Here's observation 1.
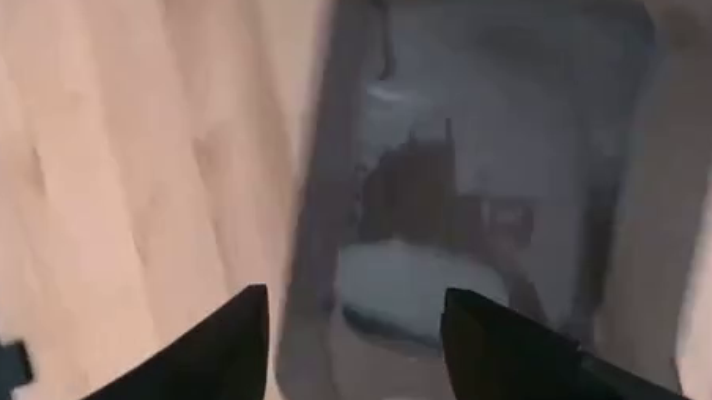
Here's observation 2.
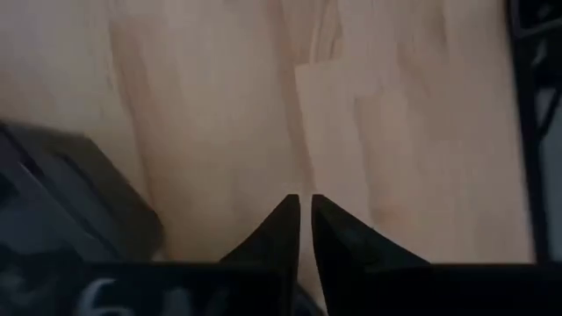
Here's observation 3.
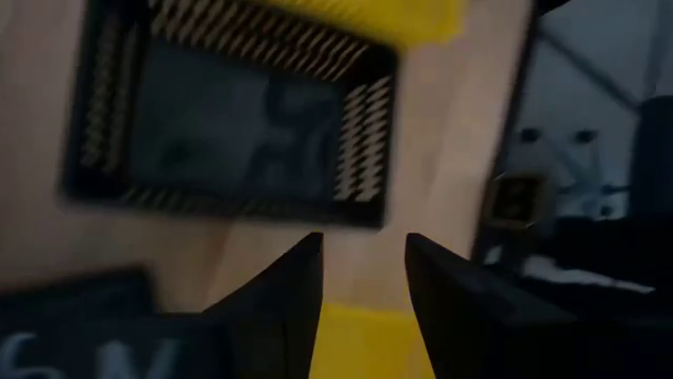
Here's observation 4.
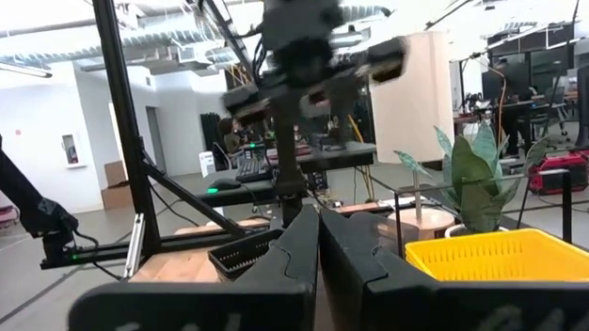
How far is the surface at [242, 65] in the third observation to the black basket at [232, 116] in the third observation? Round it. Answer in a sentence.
The distance separating the surface at [242, 65] in the third observation and the black basket at [232, 116] in the third observation is roughly 3 centimeters.
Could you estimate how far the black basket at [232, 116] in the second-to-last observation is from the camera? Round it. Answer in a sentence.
Measured from the camera, the black basket at [232, 116] in the second-to-last observation is 22 centimeters away.
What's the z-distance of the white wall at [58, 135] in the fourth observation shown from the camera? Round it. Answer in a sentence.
The white wall at [58, 135] in the fourth observation shown sits 397 centimeters from the camera.
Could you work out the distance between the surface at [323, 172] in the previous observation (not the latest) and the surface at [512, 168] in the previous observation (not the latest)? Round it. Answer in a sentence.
Measured point to point, the surface at [323, 172] in the previous observation (not the latest) and the surface at [512, 168] in the previous observation (not the latest) are 17 centimeters apart.
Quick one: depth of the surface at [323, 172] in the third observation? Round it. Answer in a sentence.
The z-distance from the camera to the surface at [323, 172] in the third observation is 24 centimeters.
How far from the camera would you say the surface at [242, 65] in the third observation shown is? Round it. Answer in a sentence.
The estimated depth of the surface at [242, 65] in the third observation shown from the camera is 22 centimeters.
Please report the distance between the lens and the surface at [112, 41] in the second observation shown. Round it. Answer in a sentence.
Relative to the camera, the surface at [112, 41] in the second observation shown sits at a depth of 23 centimeters.
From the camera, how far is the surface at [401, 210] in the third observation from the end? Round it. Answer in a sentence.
The z-distance from the camera to the surface at [401, 210] in the third observation from the end is 26 centimeters.
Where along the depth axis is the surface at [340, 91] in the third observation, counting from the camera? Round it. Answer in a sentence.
From where the picture was taken, the surface at [340, 91] in the third observation is about 25 centimeters away.
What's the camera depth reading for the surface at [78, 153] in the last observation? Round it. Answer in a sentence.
The distance between the camera and the surface at [78, 153] in the last observation comes out to 402 centimeters.
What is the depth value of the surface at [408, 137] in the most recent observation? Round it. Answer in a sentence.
The estimated depth of the surface at [408, 137] in the most recent observation from the camera is 56 centimeters.
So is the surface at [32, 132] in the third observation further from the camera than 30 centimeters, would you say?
No.
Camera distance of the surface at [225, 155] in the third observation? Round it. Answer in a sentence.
The surface at [225, 155] in the third observation is at a depth of 22 centimeters.
